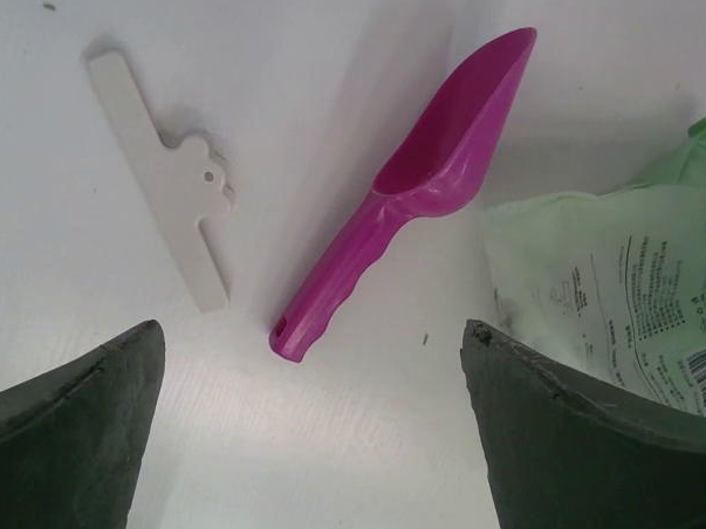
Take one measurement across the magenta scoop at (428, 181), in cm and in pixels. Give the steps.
True span: about 22.4 cm
Edges: (299, 361), (535, 33)
Span in pixels = sqrt((535 - 299)^2 + (361 - 33)^2) = 404 px
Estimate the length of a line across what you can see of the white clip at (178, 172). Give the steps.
True span: about 4.3 cm
Edges: (142, 190), (211, 157)
Span in pixels = sqrt((211 - 142)^2 + (190 - 157)^2) = 76 px
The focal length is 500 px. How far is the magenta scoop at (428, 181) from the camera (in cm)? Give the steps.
Depth = focal length * true span / span in pixels = 500 * 22.4 / 404 = 27.7 cm
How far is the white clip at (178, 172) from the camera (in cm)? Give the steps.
Depth = focal length * true span / span in pixels = 500 * 4.3 / 76 = 28.3 cm
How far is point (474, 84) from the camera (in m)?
0.274
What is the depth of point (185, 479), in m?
0.327
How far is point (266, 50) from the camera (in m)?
0.280
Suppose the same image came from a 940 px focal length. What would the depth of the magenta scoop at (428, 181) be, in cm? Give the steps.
Depth = focal length * true span / span in pixels = 940 * 22.4 / 404 = 52.1 cm
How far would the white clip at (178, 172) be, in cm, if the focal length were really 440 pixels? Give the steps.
Depth = focal length * true span / span in pixels = 440 * 4.3 / 76 = 24.9 cm
